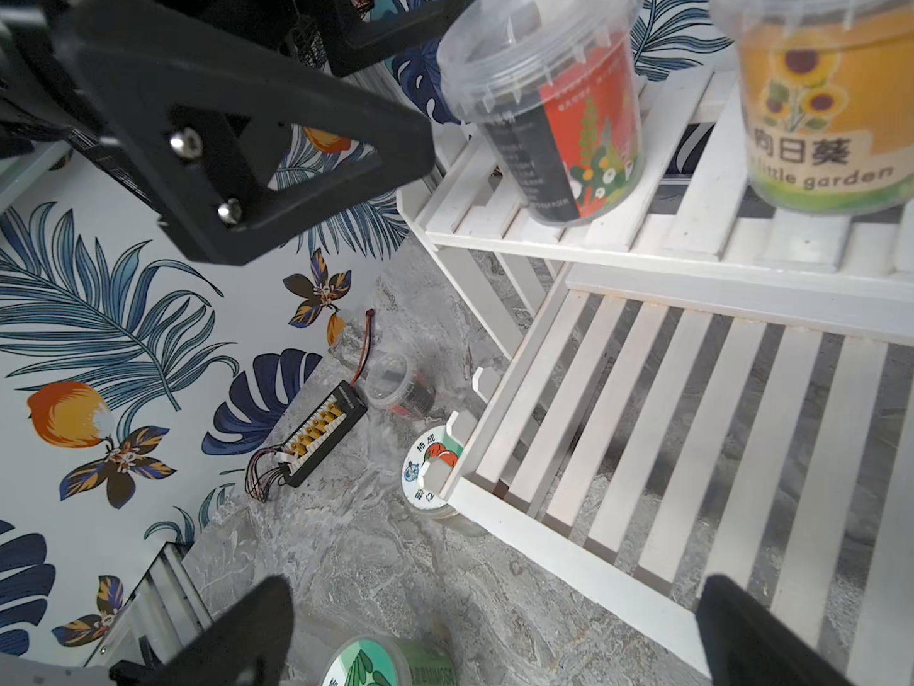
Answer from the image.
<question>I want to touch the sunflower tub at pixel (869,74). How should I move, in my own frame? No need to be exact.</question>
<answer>8 cm to the right, 10 cm up, 5 cm forward</answer>
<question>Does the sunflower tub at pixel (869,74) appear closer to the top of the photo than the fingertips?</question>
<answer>yes</answer>
